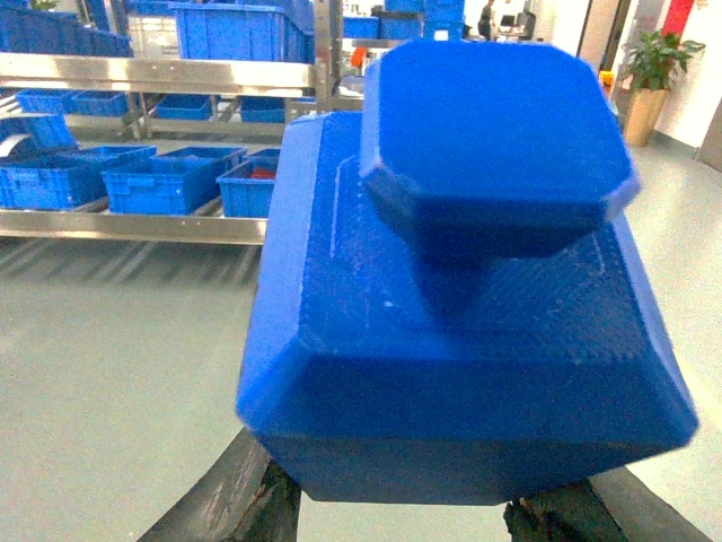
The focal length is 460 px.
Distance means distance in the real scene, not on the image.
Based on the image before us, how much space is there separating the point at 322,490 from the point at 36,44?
2.10 metres

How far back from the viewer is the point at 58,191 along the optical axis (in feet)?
5.81

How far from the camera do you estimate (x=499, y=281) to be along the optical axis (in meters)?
0.06

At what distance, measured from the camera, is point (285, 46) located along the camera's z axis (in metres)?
1.49

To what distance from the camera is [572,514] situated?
6.8 centimetres

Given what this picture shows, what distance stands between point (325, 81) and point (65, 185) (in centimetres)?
109.4

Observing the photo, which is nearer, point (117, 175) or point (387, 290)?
point (387, 290)

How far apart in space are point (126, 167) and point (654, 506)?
84.93 inches

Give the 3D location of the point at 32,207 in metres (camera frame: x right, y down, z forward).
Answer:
(-1.345, -0.294, 1.802)

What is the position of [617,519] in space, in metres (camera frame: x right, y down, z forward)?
(0.034, 0.033, 0.062)

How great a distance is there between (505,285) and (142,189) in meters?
1.93

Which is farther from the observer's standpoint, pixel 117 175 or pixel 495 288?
pixel 117 175

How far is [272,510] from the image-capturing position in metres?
0.07

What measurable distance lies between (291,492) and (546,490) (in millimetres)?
42

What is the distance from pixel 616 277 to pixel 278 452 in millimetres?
54

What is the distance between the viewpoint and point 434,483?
0.08 m

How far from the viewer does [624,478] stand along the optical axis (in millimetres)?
70

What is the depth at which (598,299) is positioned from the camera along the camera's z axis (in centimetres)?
6.2

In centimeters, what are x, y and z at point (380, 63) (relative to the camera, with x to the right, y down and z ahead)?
(0.1, -2.7, 5.7)

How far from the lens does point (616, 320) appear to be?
61 mm
